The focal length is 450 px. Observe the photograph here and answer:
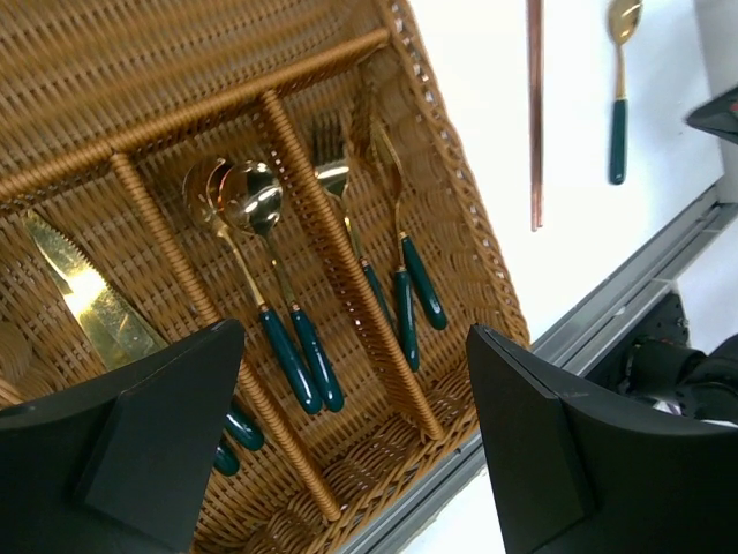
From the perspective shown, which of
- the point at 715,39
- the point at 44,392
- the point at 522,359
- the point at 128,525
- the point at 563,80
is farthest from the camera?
the point at 715,39

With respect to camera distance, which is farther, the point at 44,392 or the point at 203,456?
the point at 44,392

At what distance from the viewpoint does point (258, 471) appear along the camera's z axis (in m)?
0.318

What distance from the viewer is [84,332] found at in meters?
0.257

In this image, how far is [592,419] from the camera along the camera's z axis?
70 millimetres

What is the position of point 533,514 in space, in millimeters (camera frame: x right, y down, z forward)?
(33, 47, 90)

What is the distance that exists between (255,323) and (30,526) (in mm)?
244

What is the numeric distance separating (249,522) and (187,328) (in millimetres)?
148

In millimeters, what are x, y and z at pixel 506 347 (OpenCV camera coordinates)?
(35, 17, 116)

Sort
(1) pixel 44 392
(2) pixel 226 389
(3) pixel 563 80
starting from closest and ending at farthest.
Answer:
(2) pixel 226 389 → (1) pixel 44 392 → (3) pixel 563 80

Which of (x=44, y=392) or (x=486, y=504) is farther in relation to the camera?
(x=486, y=504)

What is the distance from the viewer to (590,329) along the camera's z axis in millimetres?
485

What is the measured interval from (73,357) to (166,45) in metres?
0.188

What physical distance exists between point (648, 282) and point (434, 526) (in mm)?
371

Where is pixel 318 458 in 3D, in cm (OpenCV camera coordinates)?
(-3.8, 13.3, 33.9)

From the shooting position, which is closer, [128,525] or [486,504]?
[128,525]

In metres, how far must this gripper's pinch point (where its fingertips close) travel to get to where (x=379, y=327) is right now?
0.140

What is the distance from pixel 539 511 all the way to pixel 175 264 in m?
0.201

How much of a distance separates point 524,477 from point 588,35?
471 mm

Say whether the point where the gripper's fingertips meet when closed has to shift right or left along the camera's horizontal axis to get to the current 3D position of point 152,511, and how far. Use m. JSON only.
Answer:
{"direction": "left", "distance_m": 0.038}

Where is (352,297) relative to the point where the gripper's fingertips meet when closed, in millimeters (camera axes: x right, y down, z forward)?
(-5, -6, 156)

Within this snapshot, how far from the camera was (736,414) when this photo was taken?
0.390 metres

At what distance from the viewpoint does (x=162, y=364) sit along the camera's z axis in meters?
0.102

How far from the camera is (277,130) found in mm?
255

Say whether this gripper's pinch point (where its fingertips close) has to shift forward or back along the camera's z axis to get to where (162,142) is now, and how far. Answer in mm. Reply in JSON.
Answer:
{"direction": "forward", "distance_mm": 94}

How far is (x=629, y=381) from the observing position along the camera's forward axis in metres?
0.497

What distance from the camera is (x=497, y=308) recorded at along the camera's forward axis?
1.130 feet
